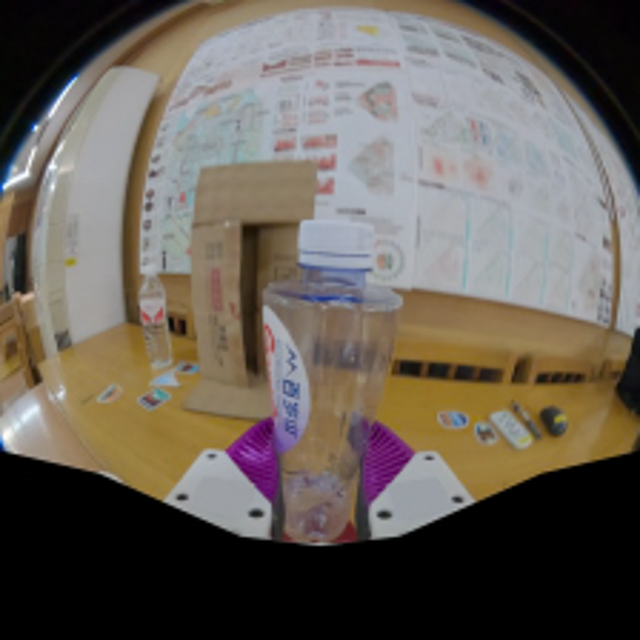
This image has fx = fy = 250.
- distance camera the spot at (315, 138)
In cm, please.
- Depth: 47.7 centimetres.
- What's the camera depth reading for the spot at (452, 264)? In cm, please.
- Depth: 48.2 centimetres.
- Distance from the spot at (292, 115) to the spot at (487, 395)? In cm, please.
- I get 80.8 centimetres.
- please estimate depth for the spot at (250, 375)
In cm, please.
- Roughly 48.1 centimetres from the viewpoint.
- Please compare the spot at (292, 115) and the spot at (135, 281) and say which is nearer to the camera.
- The spot at (292, 115) is closest.
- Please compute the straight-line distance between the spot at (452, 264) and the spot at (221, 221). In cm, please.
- I get 46.7 centimetres.
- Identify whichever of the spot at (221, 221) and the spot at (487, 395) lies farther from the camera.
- the spot at (487, 395)
